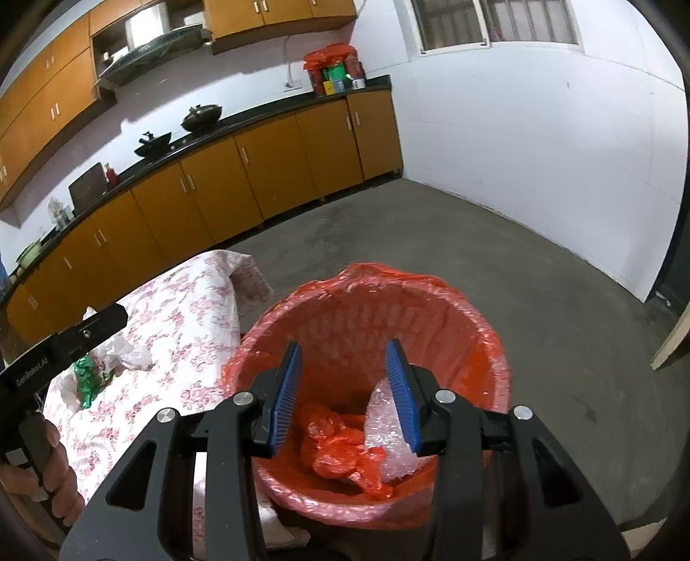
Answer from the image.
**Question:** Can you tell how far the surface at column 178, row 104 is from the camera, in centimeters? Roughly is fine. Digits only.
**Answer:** 144

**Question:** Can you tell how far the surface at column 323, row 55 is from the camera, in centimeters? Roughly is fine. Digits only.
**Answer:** 155

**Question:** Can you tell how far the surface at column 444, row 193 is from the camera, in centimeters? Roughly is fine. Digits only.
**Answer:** 168

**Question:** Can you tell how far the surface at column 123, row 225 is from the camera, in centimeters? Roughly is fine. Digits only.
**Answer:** 128

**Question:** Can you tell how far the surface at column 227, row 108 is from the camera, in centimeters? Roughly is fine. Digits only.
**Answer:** 165

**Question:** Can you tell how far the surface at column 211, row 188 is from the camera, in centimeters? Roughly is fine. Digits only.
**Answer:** 147

